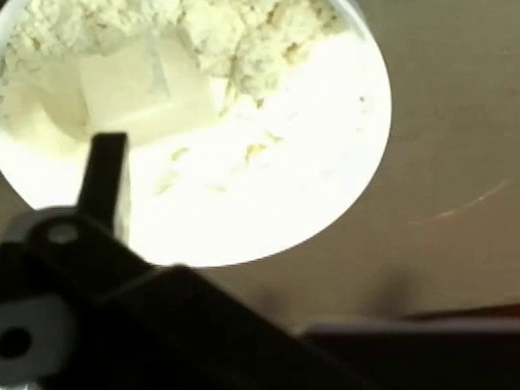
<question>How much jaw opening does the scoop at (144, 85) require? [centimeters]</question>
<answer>4.9 cm</answer>
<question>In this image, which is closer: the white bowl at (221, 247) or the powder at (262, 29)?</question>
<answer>The powder</answer>
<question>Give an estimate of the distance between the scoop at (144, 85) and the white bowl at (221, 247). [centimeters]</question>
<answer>9.2 cm</answer>
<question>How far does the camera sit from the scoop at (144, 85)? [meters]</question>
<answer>0.290 m</answer>
